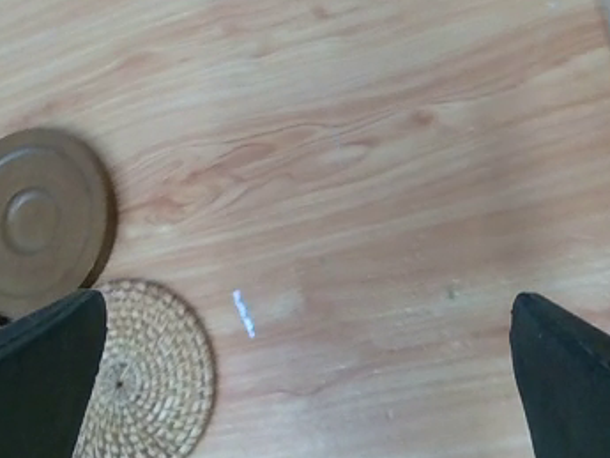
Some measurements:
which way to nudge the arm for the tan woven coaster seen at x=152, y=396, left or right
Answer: From what I can see, left.
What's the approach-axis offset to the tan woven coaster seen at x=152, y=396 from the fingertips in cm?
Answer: 8.2 cm along the approach axis.
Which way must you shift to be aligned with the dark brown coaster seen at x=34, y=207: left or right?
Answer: Hmm, left.
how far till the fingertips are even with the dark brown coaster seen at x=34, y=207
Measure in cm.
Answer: Roughly 18.3 cm ahead of the tips.
